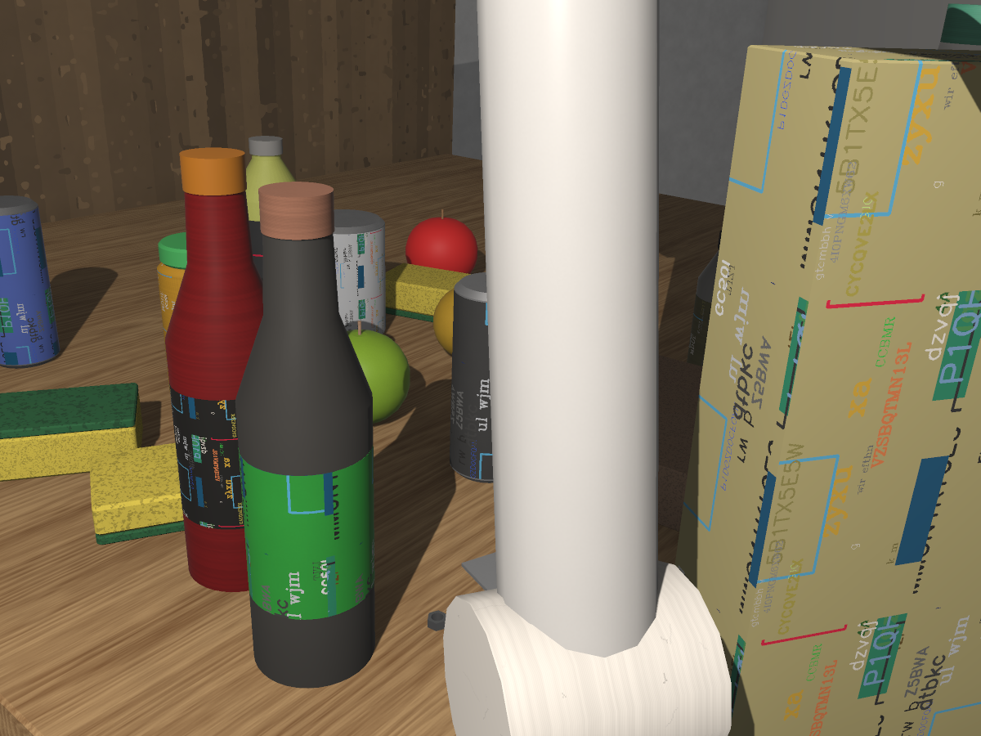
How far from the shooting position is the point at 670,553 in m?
0.554

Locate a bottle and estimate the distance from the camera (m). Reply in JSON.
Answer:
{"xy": [306, 456], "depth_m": 0.390}

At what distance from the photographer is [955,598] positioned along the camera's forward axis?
37.9cm

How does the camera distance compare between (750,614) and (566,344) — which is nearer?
(566,344)

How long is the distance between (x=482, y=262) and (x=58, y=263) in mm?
478

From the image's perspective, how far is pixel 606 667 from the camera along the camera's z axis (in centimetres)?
25.9

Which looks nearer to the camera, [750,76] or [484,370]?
[750,76]

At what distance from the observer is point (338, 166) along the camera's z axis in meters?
1.554

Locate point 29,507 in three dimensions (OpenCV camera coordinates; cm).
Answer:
(-28.6, 8.6, 57.2)

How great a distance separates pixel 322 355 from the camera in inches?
15.19

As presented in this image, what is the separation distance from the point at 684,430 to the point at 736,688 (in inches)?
10.59

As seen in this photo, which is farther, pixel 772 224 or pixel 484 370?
pixel 484 370

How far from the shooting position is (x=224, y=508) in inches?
18.97

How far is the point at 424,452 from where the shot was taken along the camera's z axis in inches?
25.92

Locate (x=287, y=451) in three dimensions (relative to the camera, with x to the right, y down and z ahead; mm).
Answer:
(-85, 35, 388)

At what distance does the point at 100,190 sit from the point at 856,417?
3.755 ft

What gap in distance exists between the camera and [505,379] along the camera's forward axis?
255mm

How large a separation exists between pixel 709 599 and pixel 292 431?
18.5 cm
